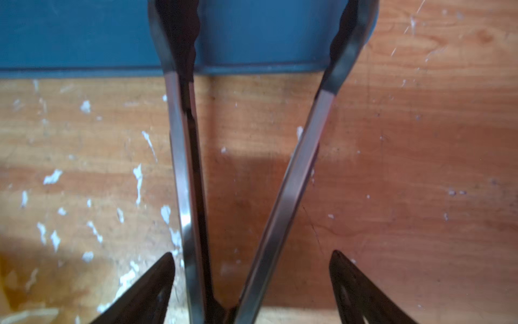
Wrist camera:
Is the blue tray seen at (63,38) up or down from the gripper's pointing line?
up

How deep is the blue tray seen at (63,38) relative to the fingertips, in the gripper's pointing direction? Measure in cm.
6.7

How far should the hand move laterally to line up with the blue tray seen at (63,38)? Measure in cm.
11.8 to the left

